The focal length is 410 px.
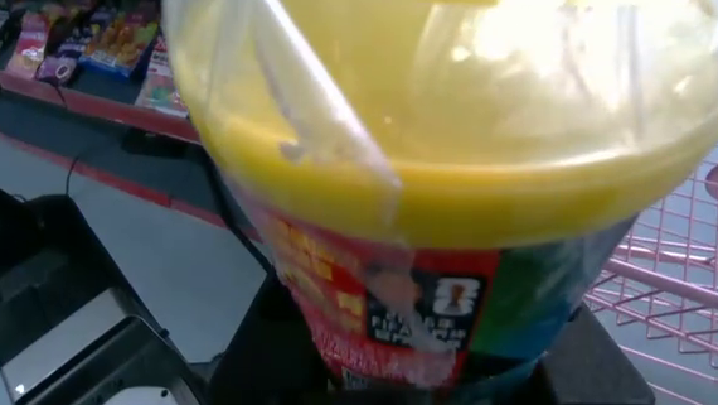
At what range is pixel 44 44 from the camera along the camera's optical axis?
925 mm

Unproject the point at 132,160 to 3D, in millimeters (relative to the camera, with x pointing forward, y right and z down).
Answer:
(1294, -695, -127)

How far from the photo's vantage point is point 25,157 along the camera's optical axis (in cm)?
155.4

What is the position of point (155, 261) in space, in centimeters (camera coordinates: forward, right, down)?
(122.2, -59.5, 17.5)

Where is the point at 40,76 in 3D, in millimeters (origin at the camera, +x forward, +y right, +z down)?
(899, -673, -267)

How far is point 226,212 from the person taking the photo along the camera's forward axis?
112.4 centimetres

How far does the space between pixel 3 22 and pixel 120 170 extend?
0.45 metres

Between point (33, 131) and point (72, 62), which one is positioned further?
point (33, 131)

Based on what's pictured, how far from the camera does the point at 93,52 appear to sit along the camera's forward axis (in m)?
0.85

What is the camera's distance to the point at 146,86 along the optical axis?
2.556 feet

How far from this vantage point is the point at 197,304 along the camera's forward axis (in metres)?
1.13

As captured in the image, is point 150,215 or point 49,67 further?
point 150,215

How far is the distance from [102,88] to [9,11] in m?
0.46

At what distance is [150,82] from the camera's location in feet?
2.55

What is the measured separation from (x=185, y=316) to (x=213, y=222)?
263 millimetres

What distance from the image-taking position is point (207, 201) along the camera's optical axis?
3.803 ft

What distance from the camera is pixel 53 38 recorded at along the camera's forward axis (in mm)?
933

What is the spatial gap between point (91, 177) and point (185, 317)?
64.4 centimetres

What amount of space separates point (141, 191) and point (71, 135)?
0.41 m

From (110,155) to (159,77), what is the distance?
2.318ft

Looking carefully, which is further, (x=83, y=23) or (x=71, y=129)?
(x=71, y=129)
